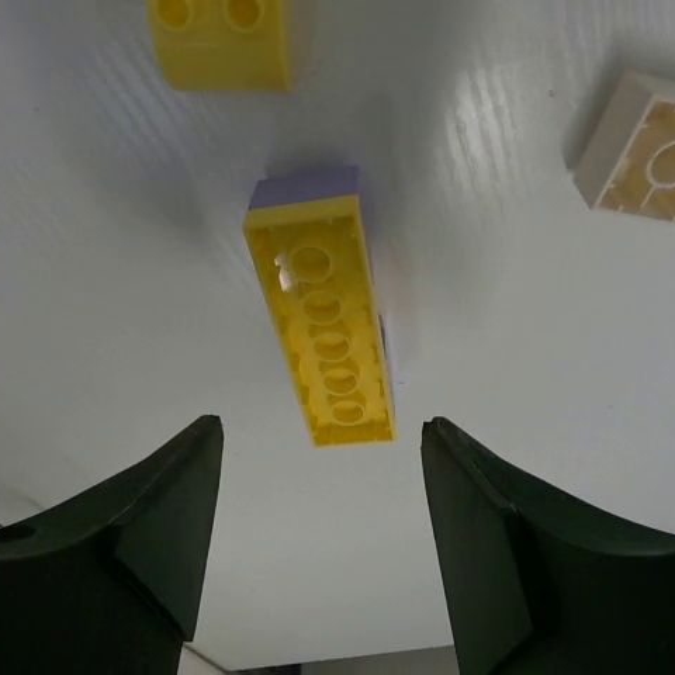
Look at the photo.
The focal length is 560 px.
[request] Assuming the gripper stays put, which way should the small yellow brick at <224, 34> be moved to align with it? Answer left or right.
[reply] Right
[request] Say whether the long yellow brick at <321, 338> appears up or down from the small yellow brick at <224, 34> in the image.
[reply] Down
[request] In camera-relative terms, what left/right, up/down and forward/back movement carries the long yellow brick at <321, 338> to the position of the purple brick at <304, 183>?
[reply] Left by 5 mm, up by 45 mm, back by 15 mm
